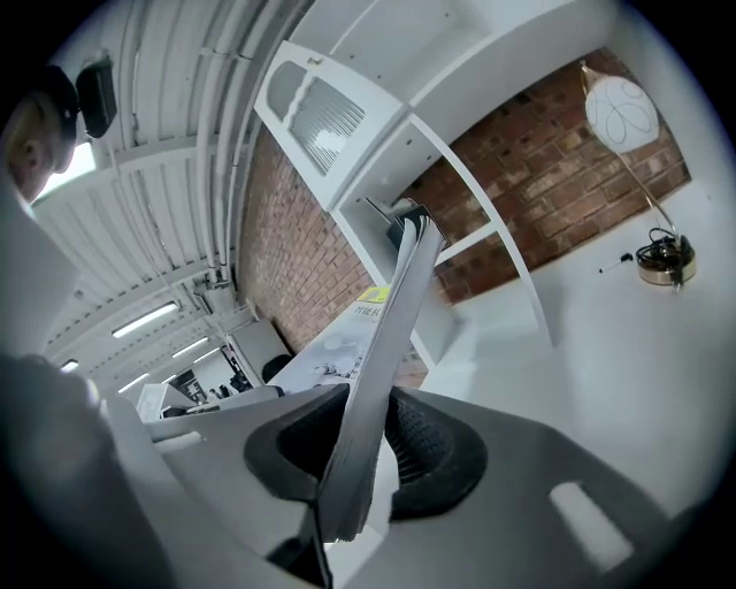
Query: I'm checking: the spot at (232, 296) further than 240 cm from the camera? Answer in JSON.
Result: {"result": true}
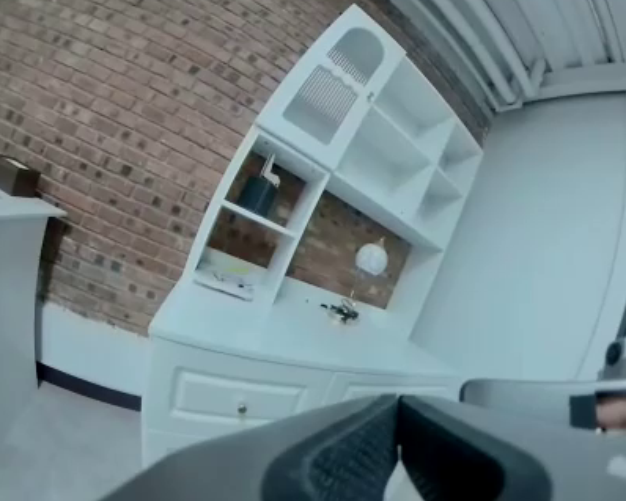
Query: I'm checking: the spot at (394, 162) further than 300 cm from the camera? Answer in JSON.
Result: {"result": false}
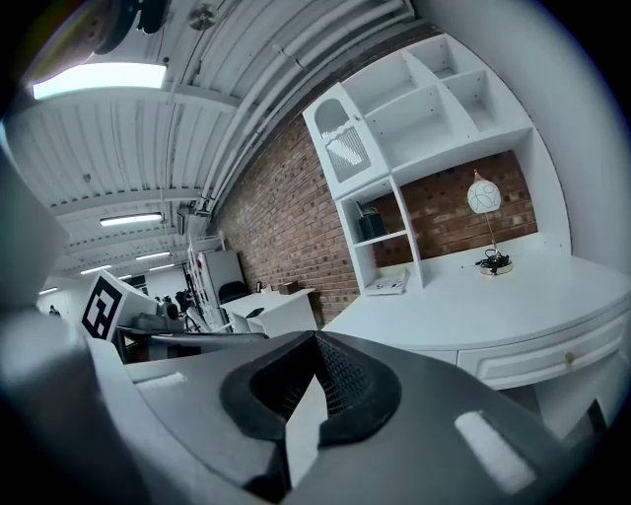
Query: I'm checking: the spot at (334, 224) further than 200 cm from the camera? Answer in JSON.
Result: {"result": false}
